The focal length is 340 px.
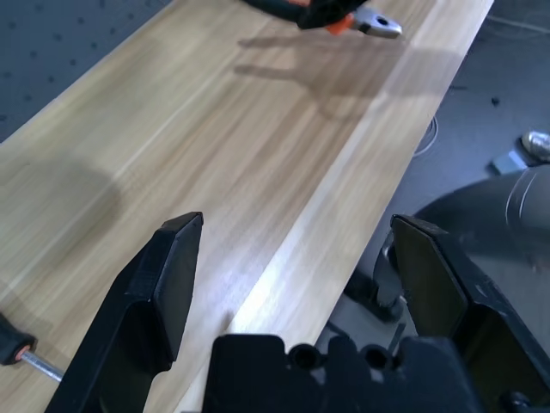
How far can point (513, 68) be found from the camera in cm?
115.6

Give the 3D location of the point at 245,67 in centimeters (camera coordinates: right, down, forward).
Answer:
(-2.7, -12.8, 31.4)

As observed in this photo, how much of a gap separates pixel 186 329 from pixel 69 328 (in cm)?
7.5

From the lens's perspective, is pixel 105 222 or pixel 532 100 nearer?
pixel 105 222

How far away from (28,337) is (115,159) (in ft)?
0.444

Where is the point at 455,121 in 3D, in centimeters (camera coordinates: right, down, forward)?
(55.7, -26.1, 104.0)

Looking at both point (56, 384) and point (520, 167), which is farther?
point (520, 167)

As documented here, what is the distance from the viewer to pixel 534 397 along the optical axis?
2.49 inches

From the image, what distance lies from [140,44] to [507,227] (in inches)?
15.59

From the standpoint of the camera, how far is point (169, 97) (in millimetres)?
297

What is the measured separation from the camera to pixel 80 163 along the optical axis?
266 mm

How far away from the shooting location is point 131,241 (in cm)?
24.0

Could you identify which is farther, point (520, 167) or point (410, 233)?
point (520, 167)

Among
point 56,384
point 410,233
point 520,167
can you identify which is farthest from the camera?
point 520,167

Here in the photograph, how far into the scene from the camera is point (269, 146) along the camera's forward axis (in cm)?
27.7

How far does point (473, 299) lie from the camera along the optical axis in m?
0.076

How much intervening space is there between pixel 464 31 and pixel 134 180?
1.149 feet

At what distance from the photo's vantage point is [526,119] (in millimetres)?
1059

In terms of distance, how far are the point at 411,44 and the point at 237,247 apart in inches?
10.42

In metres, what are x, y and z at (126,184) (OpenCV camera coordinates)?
(-0.113, -0.017, 0.259)

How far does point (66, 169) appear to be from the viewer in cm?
26.4

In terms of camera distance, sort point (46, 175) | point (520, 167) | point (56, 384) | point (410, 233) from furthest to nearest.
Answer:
point (520, 167) → point (46, 175) → point (56, 384) → point (410, 233)

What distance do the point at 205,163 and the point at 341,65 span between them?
160mm
